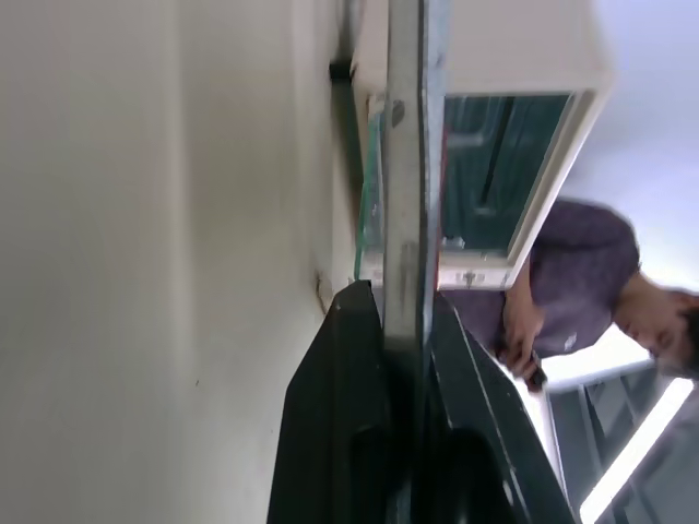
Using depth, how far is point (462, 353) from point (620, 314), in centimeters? 105.9
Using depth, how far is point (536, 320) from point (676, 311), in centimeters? 30.2
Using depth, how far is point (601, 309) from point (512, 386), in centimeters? 102.5
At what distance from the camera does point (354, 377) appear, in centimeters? 6.1
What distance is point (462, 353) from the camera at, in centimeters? 6.6
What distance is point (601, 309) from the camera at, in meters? 0.937
